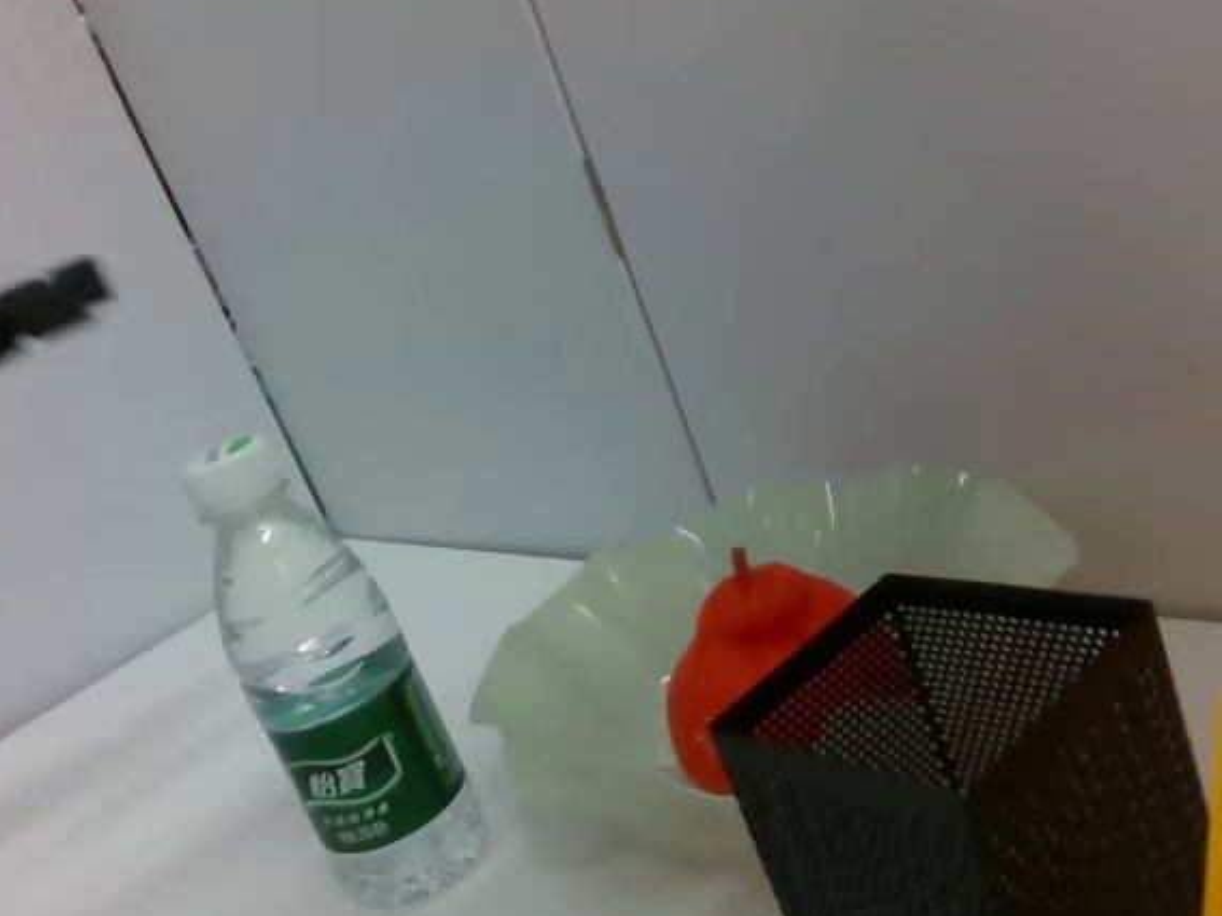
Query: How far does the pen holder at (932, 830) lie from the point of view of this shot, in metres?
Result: Looks like 0.256 metres.
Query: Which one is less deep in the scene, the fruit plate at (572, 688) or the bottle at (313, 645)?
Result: the bottle
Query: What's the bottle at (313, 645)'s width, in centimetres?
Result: It measures about 5.7 centimetres.
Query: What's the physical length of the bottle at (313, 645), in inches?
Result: About 7.2 inches, I think.
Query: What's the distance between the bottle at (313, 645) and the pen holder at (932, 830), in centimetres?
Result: Roughly 25.2 centimetres.
